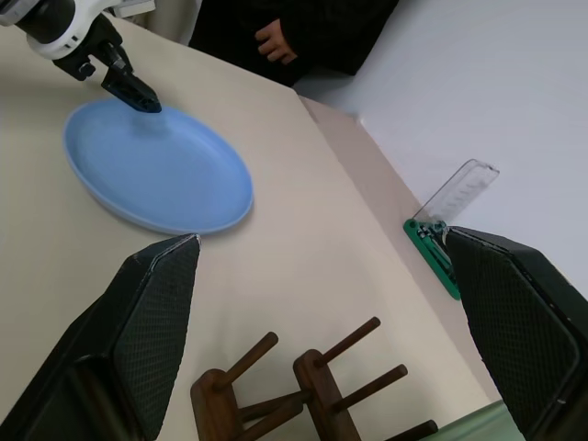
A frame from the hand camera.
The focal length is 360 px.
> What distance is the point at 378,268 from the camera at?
It's 49.9 cm away.
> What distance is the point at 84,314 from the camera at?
It's 6.5 cm away.
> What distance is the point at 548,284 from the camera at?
It's 6.7 cm away.
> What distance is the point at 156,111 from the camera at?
It's 41.4 cm away.
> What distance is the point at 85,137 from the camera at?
It's 33.6 cm away.
